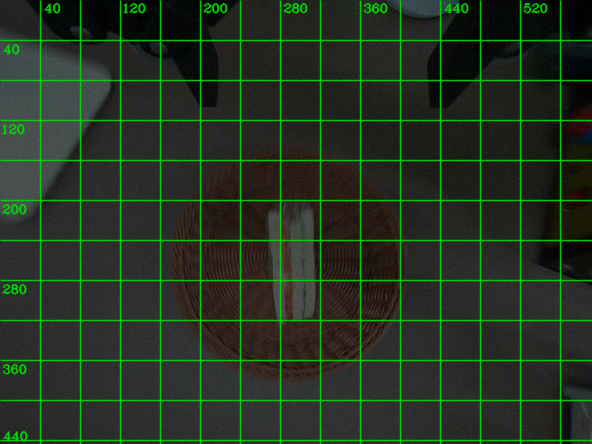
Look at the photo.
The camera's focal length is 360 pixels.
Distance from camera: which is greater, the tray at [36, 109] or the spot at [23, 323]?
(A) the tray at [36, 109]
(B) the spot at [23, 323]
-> (A)
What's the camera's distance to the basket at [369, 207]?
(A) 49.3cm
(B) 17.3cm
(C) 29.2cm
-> (A)
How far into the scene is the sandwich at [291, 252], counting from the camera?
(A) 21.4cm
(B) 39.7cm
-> (B)
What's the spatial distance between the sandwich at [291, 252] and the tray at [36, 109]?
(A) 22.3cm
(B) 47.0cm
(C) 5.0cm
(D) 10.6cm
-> (B)
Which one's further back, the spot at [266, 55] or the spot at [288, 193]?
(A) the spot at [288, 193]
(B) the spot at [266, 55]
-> (B)
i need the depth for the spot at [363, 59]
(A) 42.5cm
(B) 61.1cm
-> (B)
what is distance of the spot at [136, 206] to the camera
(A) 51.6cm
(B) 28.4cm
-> (A)
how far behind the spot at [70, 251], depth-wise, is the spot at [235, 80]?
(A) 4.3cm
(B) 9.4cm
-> (B)
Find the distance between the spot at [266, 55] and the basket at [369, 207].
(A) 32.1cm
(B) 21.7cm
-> (A)
